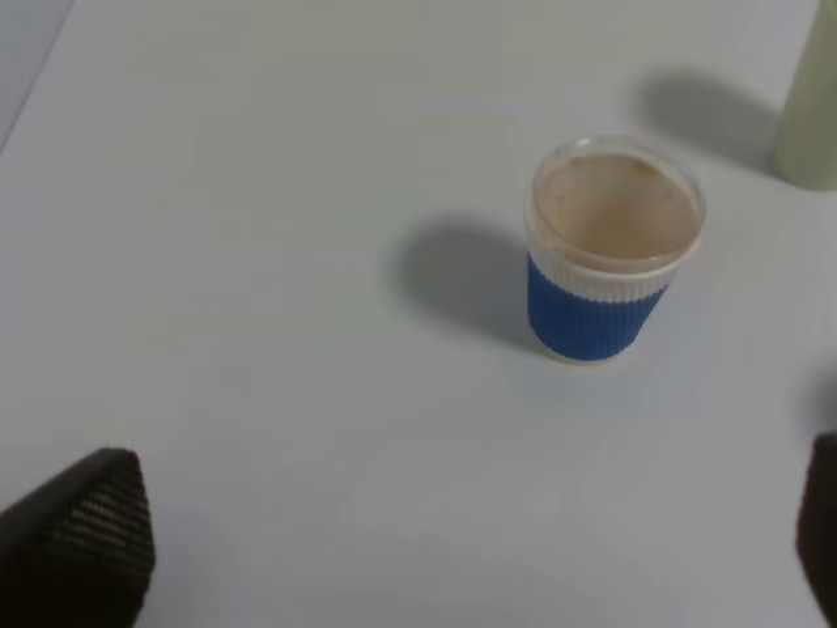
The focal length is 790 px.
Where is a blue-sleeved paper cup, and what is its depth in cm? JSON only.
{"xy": [597, 284], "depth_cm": 33.8}
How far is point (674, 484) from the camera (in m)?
0.361
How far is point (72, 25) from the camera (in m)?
0.594
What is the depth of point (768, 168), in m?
0.487
